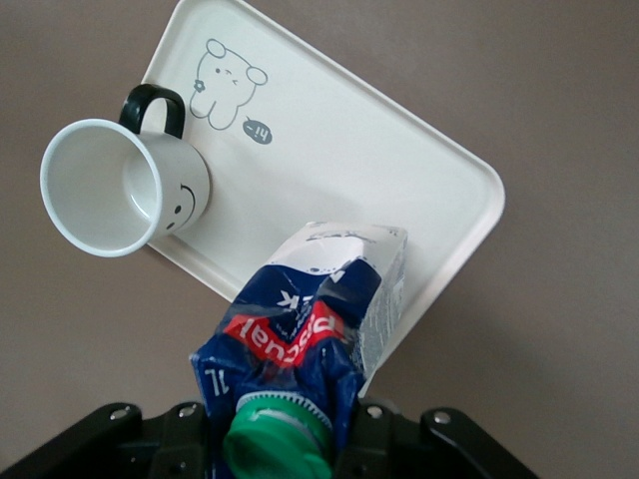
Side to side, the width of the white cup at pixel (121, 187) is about 11 cm.
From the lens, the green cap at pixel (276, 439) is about 10 cm away.
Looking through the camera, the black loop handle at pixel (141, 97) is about 26 cm away.
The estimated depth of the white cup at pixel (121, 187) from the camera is 34 cm.
